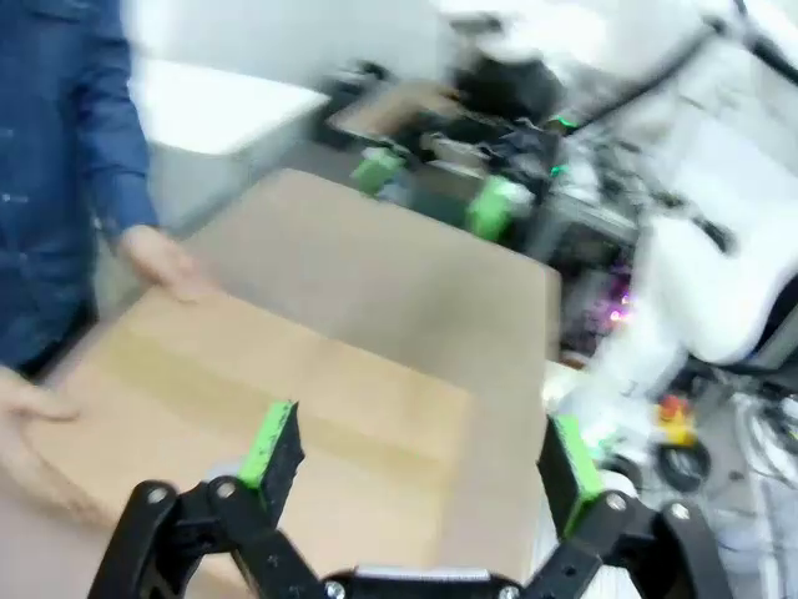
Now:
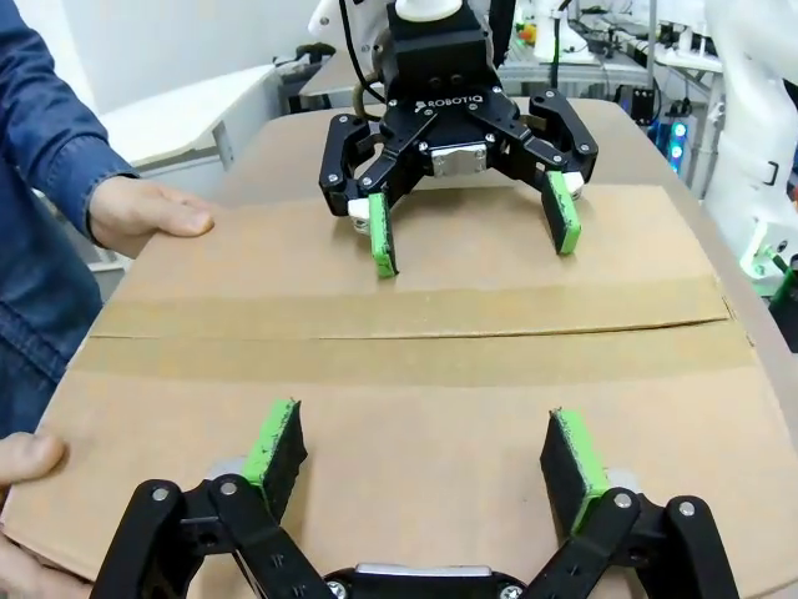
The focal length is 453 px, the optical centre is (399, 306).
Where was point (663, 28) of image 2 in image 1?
[671, 194]
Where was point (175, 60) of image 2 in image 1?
[242, 29]
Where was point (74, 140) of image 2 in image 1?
[127, 174]
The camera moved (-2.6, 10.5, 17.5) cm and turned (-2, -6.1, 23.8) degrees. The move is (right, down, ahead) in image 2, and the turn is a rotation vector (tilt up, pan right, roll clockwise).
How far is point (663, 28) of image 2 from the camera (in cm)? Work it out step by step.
In image 1: (671, 194)
Lens distortion: too large to triangulate
Estimated depth ~ 131.4 cm
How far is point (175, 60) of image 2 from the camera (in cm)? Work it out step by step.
In image 1: (242, 29)
Lens distortion: too large to triangulate
Estimated depth ~ 164.8 cm
